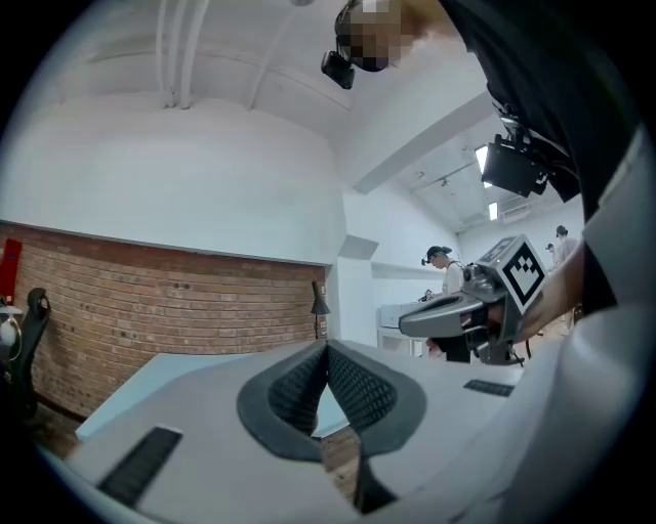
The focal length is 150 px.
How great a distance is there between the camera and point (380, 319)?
5.446 ft

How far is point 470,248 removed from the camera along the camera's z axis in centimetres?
457.5

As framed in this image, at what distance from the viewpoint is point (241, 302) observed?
37.60 inches

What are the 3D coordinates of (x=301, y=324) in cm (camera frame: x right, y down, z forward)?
(-20.3, 49.9, 116.4)

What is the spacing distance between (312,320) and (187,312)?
0.900 metres

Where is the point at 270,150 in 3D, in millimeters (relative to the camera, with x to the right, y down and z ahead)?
(-511, -990, 1163)

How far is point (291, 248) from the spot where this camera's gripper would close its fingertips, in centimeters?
104.3

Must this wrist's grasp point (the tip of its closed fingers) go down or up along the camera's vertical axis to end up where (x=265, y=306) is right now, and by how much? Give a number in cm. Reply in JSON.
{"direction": "down", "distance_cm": 26.7}

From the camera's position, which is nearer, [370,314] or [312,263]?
[312,263]

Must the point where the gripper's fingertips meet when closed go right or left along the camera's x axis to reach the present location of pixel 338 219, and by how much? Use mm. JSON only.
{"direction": "right", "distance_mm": 85}

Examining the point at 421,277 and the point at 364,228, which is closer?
the point at 364,228

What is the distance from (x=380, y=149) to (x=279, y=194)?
2.967 feet

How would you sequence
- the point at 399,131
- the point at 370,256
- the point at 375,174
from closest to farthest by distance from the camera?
the point at 399,131
the point at 375,174
the point at 370,256

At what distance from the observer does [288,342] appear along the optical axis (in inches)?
42.14

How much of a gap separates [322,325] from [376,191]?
187.4 cm

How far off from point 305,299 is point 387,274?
3.989 feet

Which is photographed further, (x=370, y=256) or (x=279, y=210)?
(x=370, y=256)

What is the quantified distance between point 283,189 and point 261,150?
1.434 feet

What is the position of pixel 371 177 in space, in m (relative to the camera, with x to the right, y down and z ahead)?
(0.387, -0.745, 1.243)

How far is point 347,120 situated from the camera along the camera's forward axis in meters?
1.417

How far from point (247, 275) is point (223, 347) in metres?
0.510

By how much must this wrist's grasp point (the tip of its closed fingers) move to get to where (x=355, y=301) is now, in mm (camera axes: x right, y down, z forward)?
(223, 281, 1161)

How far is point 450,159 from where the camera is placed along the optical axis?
1879 mm

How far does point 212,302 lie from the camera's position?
85.0 cm

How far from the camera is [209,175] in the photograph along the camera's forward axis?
0.846 meters

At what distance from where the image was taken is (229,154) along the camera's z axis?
0.946 meters

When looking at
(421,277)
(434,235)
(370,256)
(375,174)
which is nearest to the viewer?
(375,174)
